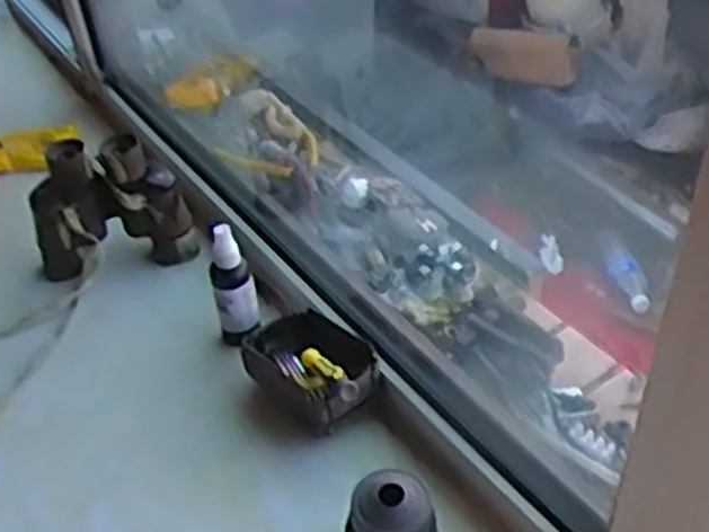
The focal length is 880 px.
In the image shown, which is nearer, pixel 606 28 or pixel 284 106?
pixel 284 106

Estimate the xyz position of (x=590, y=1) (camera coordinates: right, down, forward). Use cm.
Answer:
(54.7, -61.4, 203.6)

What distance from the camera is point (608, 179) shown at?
73.04 inches

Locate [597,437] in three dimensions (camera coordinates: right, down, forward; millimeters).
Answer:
(196, 138, 704)

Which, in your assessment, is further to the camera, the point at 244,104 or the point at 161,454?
the point at 244,104

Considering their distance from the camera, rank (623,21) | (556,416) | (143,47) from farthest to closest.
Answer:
(623,21) > (143,47) > (556,416)

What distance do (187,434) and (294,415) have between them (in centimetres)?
11.8

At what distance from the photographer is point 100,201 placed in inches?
36.46

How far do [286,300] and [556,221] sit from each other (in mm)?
1153

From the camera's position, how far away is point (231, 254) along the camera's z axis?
2.612 feet

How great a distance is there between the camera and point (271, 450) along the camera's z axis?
766 mm

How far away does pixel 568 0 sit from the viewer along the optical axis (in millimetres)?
2045

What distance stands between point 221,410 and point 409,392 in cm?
17.9

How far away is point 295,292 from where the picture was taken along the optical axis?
87.3 cm

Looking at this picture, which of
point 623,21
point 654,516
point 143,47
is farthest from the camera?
point 623,21

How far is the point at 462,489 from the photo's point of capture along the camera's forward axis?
728mm

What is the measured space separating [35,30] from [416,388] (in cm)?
92.0

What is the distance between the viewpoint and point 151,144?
1070mm

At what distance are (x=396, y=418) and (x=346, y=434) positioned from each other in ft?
0.149

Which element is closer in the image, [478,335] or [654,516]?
[654,516]

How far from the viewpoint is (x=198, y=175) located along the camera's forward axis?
3.424ft

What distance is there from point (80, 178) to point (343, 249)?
0.920 ft

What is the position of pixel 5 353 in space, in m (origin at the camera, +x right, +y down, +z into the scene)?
(-0.337, 0.084, 0.854)
